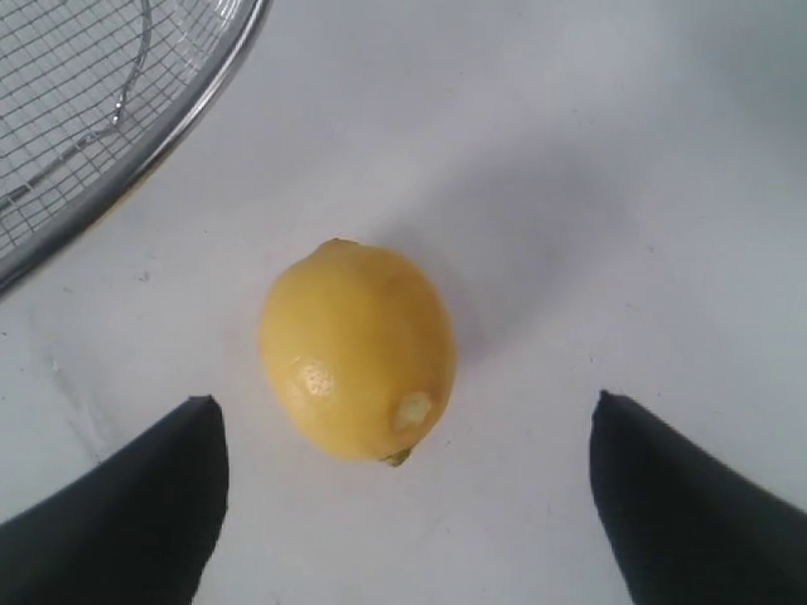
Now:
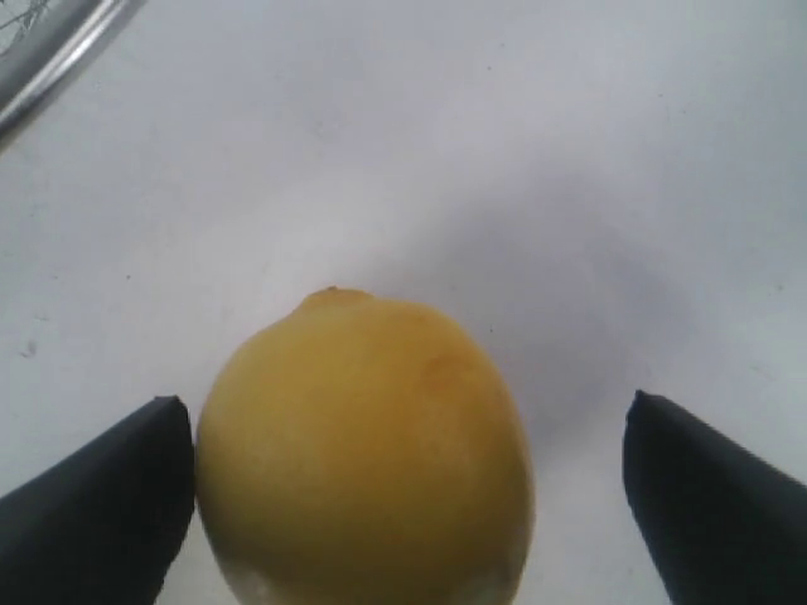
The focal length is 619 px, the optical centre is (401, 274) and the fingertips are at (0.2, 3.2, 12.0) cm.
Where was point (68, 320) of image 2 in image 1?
[168, 259]
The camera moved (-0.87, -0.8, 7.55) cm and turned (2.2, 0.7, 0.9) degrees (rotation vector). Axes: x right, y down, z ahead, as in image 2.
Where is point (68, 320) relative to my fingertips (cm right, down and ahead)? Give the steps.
In image 1: (168, 259)
Lens distortion: small
With the camera's turn undone = (168, 259) rotated by (-2.2, -0.7, -0.9) degrees = (159, 286)
Shift in x = 159 − 68 = 91 px
Pixels from centre = 159 − 401 = -242 px
Depth = (focal length × move right − pixels from centre × move ahead) ÷ shift = (619 × (-0.87) − (-242) × 7.55) ÷ 91 = (-538.53 − (-1827.1)) ÷ 91 = 1288.57 ÷ 91 = 14.2 cm
Right of the camera = (x − centre x) × depth ÷ focal length = (68 − 401) × 14.2 ÷ 619 = -7.6 cm
Down from the camera = (y − centre y) × depth ÷ focal length = (320 − 274) × 14.2 ÷ 619 = 1.1 cm
From the fingertips = (right, down, depth) − fingertips = (-7.6, 1.1, 14.2) − (0.2, 3.2, 12.0) = (-7.8, -2.1, 2.2) cm
Between the fingers? no
